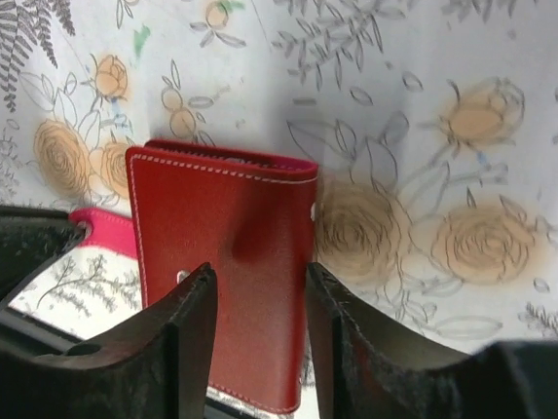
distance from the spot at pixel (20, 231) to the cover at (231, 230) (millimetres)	98
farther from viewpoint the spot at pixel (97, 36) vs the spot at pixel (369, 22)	spot at pixel (97, 36)
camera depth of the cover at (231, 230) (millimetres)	150
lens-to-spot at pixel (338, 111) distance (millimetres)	137
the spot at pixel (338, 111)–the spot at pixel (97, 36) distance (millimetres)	105
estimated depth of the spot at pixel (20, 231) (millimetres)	176
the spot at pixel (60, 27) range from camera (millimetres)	175
